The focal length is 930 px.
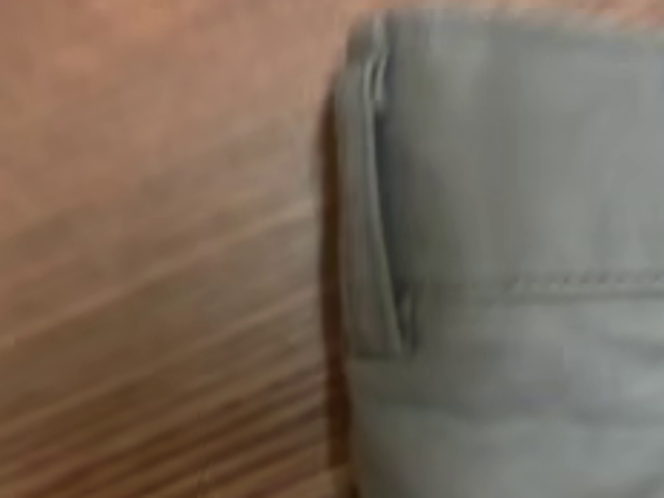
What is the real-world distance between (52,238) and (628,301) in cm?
9.8

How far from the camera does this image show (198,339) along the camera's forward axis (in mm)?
158

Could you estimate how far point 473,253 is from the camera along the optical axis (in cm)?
15.8

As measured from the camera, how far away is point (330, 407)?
155mm

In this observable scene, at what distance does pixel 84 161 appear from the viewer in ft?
0.536

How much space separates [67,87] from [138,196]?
23mm

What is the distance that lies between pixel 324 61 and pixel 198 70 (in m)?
0.022

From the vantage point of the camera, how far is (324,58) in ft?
0.540

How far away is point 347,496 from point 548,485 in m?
0.034

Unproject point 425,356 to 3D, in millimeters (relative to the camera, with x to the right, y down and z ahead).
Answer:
(16, 18, 155)

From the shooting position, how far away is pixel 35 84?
0.544ft

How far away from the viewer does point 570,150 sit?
160 millimetres

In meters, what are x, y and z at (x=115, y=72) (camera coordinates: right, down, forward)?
(-0.037, -0.030, 0.166)

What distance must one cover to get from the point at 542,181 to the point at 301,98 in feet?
0.143

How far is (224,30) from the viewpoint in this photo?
0.545 feet

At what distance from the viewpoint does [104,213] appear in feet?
0.531

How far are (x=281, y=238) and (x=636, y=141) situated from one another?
0.063 metres

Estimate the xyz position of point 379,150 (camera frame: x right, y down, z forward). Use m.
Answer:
(0.008, -0.016, 0.161)
